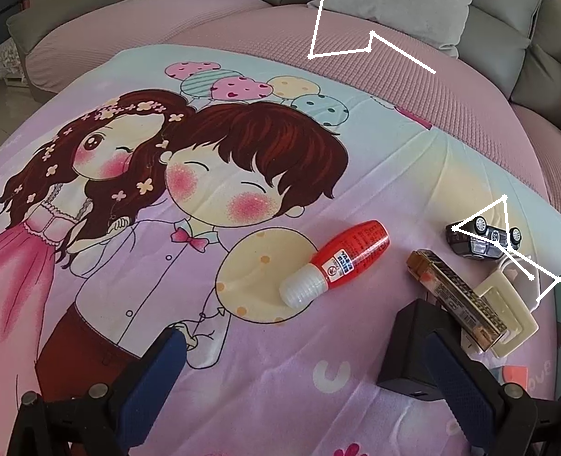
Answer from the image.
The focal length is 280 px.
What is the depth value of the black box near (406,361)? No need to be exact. 12 cm.
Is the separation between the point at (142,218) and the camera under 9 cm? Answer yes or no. No.
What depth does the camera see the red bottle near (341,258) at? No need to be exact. 16 cm.
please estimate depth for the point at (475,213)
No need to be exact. 22 cm.
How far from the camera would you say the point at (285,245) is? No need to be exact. 18 cm.
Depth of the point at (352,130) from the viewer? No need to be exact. 25 cm.
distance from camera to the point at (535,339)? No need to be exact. 15 cm.
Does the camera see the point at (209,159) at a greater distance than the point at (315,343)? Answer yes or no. Yes.
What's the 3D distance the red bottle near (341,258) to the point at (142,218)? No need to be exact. 14 cm.
